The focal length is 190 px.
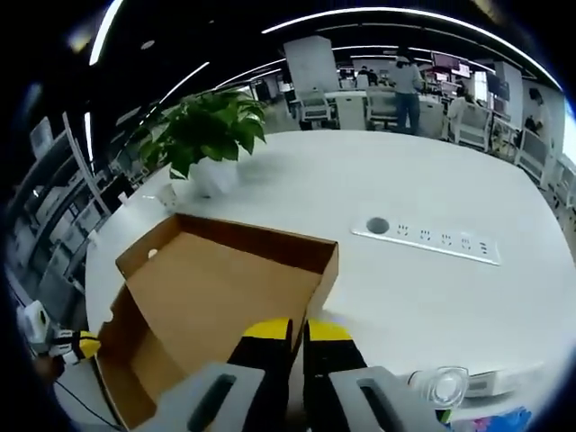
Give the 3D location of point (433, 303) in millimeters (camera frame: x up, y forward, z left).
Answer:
(-95, 190, -177)

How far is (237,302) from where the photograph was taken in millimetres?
164

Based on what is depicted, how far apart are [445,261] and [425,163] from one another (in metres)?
0.353

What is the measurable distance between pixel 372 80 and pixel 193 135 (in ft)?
17.562

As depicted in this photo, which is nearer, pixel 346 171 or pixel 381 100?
pixel 346 171

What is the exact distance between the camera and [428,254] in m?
0.243

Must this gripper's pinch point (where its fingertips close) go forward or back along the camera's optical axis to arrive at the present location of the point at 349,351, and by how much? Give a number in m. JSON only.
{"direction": "back", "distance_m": 0.057}

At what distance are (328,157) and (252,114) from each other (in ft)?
0.863

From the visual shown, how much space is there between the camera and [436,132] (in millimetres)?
1950

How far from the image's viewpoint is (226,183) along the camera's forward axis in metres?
0.527

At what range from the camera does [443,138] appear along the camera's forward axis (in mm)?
1940

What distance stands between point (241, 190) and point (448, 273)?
1.702 ft

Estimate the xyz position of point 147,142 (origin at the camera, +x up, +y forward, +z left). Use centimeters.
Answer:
(24.4, 35.9, 41.7)

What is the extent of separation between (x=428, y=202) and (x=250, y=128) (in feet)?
1.472

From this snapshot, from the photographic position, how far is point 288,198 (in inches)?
16.93

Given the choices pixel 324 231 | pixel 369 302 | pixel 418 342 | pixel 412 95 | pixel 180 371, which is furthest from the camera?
pixel 412 95

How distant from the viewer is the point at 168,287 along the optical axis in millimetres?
189

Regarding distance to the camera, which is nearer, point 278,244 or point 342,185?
point 278,244

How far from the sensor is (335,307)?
0.745 feet

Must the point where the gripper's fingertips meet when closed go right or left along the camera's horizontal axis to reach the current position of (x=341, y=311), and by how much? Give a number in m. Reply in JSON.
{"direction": "right", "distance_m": 0.043}

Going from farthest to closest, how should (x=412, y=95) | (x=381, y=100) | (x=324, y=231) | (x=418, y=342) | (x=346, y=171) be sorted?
(x=381, y=100) > (x=412, y=95) > (x=346, y=171) > (x=324, y=231) > (x=418, y=342)

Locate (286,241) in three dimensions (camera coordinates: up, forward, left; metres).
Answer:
(-0.010, 0.183, 0.011)

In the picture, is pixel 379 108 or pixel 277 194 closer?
pixel 277 194

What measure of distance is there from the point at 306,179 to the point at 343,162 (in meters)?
0.132

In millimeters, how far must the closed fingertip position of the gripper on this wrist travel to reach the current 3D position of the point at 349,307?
117

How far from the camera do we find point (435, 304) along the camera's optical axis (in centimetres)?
18.8

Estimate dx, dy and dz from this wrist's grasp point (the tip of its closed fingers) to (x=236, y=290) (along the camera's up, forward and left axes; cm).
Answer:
(-0.4, 4.9, 7.3)
